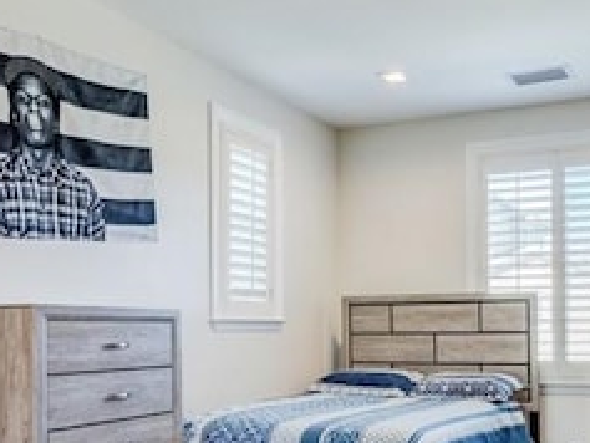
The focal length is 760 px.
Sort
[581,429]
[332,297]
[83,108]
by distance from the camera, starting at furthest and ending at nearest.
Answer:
[332,297]
[581,429]
[83,108]

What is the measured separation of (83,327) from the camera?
9.68 ft

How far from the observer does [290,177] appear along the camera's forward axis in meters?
5.21

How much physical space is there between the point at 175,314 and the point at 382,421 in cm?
100

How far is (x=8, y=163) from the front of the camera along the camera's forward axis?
331cm

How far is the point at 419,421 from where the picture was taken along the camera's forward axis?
3.29 metres

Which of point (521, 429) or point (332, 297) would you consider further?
point (332, 297)

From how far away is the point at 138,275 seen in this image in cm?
388

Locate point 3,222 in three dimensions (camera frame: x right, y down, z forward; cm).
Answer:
(-109, 3, 326)

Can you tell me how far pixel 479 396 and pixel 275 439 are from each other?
1549mm

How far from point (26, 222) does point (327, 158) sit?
108 inches

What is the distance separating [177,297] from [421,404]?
141cm

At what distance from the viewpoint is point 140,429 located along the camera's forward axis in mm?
3154

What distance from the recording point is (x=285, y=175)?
16.9 ft

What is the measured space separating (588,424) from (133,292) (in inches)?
113

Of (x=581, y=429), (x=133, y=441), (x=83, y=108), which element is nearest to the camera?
(x=133, y=441)

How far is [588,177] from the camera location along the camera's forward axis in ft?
15.6

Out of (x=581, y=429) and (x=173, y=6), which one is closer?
(x=173, y=6)

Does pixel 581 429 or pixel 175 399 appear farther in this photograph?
pixel 581 429

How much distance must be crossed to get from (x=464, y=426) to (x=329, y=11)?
2.06 meters

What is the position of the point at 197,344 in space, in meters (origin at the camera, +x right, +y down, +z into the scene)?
(-0.50, 0.68, 4.23)

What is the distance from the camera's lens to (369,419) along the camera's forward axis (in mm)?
3347

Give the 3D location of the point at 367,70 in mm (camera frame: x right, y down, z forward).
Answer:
(445, -852, 4528)
